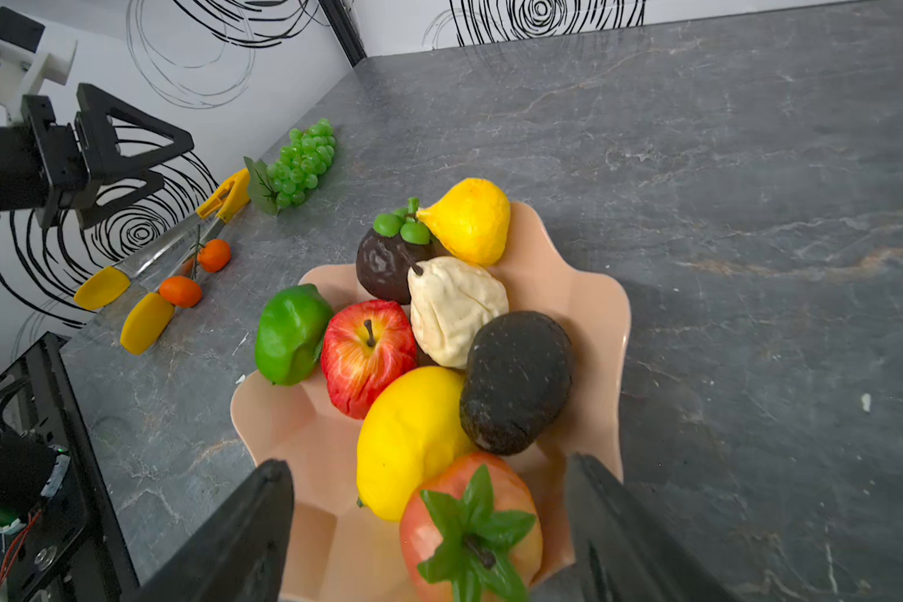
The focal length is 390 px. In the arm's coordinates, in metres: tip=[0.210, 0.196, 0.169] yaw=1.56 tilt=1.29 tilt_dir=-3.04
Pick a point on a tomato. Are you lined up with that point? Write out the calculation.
Tomato: pixel (470, 529)
Going straight down, the gripper lands at: (501, 545)
Offset right in the image ≈ -0.011 m
Offset up in the image ≈ 0.005 m
Image right, in the arm's axes = (cos(yaw), sin(yaw)) = (cos(1.56), sin(1.56)) = (0.011, 1.000)
Image up, in the arm's axes = (-sin(yaw), cos(yaw)) = (-1.000, 0.011)
Move = offset right × image right + offset up × image up = -0.011 × (0.011, 1.000) + 0.005 × (-1.000, 0.011) = (-0.005, -0.011) m
Goal = tip + move = (0.210, 0.196) + (-0.005, -0.011) = (0.205, 0.185) m
Distance to move = √((-0.005)² + (-0.011)²) = 0.012 m
Lined up (within 0.02 m)? 0.012 < 0.02, so yes
